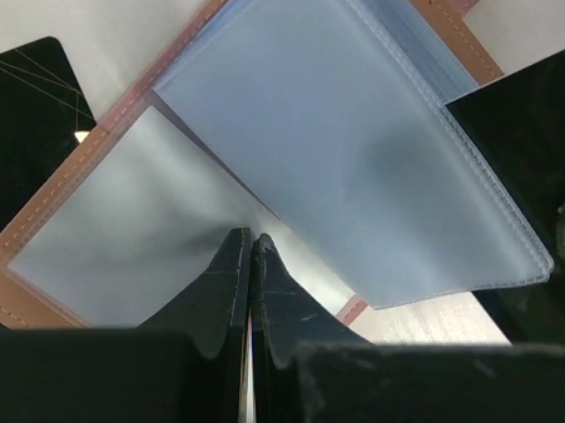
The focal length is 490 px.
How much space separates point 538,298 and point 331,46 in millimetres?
82

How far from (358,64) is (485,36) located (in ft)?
0.248

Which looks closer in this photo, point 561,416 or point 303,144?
point 561,416

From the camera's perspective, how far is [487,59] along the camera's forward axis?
16.3 cm

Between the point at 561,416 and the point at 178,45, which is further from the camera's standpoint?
the point at 178,45

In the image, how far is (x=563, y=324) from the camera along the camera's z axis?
13.2 centimetres

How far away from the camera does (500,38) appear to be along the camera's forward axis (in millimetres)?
169

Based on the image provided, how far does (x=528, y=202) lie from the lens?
0.115 metres

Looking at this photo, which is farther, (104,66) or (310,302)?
(104,66)

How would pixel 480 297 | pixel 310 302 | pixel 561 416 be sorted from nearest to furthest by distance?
pixel 561 416
pixel 310 302
pixel 480 297

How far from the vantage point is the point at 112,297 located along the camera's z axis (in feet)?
0.462

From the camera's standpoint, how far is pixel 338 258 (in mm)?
151

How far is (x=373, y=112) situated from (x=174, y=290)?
7.7 cm

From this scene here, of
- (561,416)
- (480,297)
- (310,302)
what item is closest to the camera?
(561,416)

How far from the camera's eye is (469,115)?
0.357 ft

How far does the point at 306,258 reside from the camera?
16.1 cm

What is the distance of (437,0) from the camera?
0.502 feet

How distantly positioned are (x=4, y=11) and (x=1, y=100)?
0.077 ft

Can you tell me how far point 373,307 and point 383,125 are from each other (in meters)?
0.063

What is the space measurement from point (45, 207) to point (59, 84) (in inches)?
1.36

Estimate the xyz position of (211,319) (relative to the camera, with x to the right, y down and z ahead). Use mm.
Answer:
(-12, 18, 83)

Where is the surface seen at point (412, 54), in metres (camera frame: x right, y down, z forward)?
(0.039, -0.047, 0.147)

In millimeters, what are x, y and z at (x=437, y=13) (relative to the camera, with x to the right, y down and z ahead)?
(49, -62, 154)
